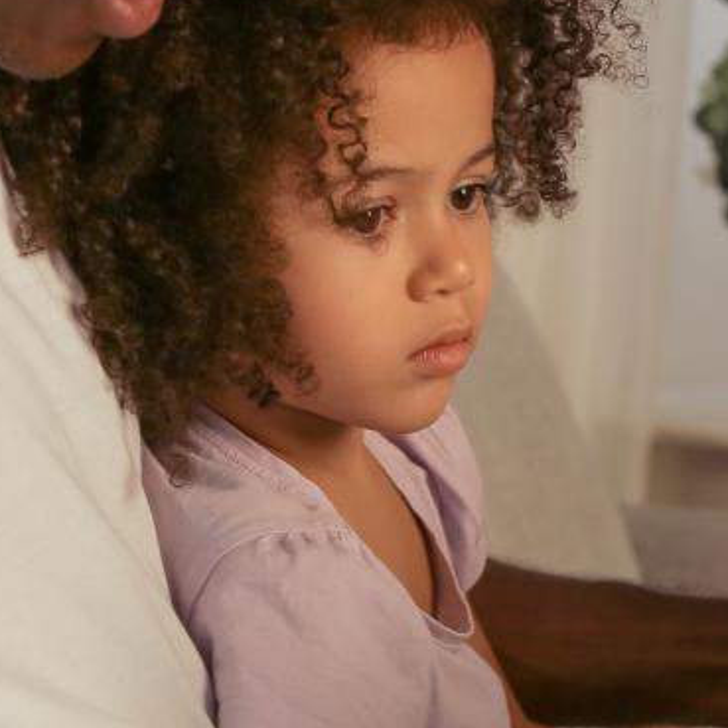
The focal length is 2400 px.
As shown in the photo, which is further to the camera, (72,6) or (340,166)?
(340,166)

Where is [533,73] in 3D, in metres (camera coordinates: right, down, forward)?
(0.09, -0.16, 1.33)

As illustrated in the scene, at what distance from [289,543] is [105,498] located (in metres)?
0.17

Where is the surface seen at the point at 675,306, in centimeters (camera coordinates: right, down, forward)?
(56, -10, 435)

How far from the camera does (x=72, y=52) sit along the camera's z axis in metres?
0.95

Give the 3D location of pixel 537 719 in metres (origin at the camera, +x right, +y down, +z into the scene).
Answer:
(0.10, 0.21, 1.44)

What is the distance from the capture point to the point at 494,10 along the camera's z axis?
1257 millimetres

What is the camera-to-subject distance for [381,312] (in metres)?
1.20

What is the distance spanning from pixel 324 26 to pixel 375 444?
275mm

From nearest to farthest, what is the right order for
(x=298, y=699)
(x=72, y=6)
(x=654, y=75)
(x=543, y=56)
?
1. (x=72, y=6)
2. (x=298, y=699)
3. (x=543, y=56)
4. (x=654, y=75)

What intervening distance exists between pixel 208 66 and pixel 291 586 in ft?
0.84

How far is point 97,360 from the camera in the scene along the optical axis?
1066 millimetres

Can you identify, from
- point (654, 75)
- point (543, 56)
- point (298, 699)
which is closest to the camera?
point (298, 699)

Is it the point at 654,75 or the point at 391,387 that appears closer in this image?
the point at 391,387

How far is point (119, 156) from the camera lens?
3.72 ft

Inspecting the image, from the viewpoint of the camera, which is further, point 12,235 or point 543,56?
point 543,56

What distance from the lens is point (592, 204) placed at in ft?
9.29

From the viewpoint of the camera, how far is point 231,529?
115 cm

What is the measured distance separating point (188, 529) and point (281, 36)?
24 cm

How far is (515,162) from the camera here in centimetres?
135

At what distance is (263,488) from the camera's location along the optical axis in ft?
3.92

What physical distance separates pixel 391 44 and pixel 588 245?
1665 millimetres

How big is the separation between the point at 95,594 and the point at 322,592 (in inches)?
8.7
